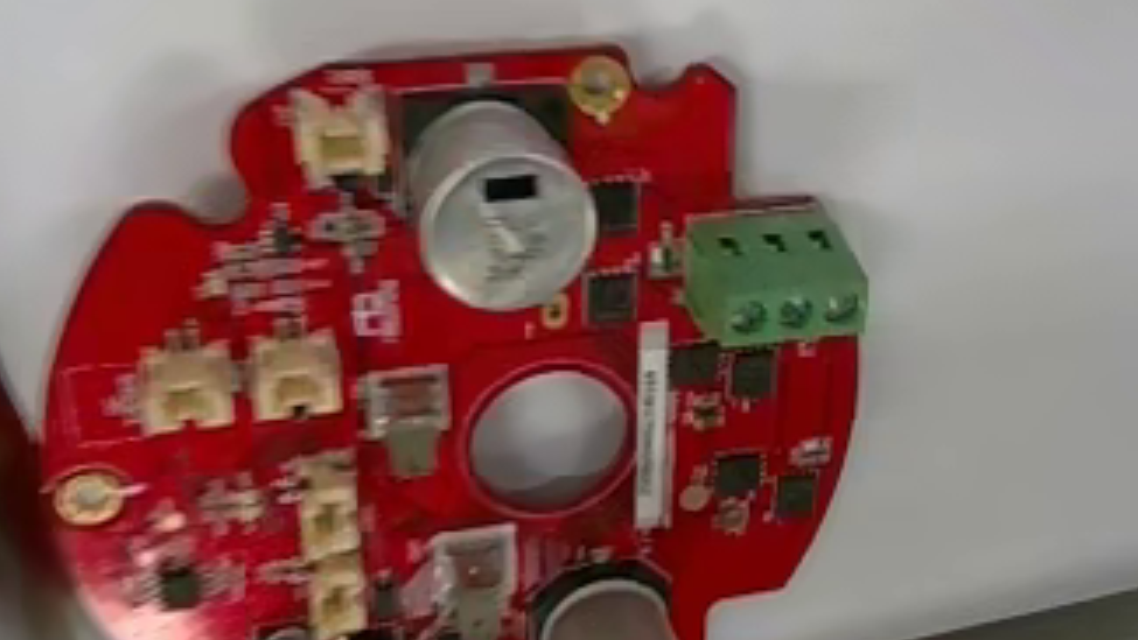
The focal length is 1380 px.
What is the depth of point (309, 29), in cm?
13.9
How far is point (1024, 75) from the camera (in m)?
0.150
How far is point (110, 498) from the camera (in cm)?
14.6
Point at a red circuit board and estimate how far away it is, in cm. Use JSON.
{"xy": [463, 400], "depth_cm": 15.0}
